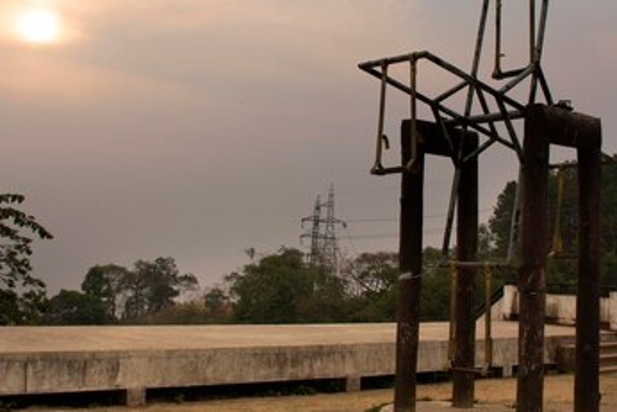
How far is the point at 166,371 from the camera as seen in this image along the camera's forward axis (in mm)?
11005

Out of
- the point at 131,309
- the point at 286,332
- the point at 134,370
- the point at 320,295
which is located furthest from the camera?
the point at 131,309

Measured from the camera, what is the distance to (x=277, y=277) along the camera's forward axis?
4531 centimetres

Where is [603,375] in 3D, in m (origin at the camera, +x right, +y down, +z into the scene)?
(4.77, 2.73, 15.70)

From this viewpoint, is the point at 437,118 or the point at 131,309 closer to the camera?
the point at 437,118

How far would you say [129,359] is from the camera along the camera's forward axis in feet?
35.0

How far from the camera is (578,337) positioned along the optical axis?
9353mm

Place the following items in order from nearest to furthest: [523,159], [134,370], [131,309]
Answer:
[523,159]
[134,370]
[131,309]

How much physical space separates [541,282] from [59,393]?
520 cm

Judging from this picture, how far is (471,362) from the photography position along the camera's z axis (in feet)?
33.4

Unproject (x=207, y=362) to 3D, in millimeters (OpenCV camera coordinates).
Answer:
(-1179, 1830, 11347)

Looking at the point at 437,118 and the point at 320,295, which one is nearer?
the point at 437,118

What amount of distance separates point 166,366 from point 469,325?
345 cm

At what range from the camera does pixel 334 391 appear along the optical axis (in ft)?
42.3

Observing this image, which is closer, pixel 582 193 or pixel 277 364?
pixel 582 193

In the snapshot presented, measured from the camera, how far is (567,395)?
1273 centimetres

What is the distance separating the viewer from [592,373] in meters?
9.30

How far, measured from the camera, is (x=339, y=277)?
49437 mm

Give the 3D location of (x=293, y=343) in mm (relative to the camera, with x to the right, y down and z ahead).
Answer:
(-200, 1800, 12738)

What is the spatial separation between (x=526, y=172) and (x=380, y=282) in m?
49.9

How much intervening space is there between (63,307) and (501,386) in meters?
34.0

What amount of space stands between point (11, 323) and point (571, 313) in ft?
37.1

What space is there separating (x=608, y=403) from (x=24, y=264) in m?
12.8
